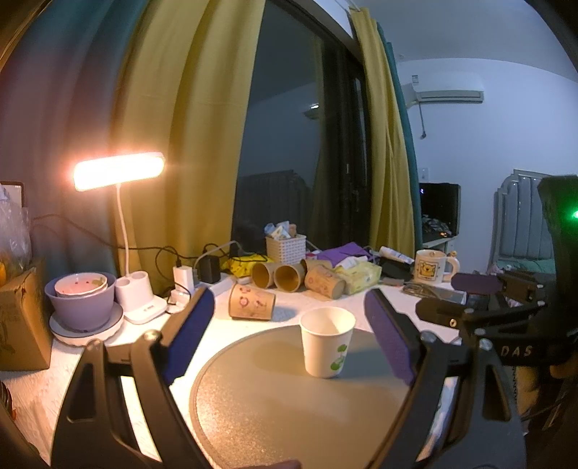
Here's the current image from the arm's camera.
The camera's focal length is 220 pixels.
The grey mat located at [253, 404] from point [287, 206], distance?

91.5 cm.

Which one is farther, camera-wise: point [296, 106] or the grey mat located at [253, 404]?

Point [296, 106].

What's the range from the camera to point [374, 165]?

115.1 cm.

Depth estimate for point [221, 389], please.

22.0 cm.

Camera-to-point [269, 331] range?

36.8 cm.

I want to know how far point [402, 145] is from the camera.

114.9 cm.

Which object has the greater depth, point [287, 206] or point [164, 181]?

Point [287, 206].

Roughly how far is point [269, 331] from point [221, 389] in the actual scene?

15.8 cm.

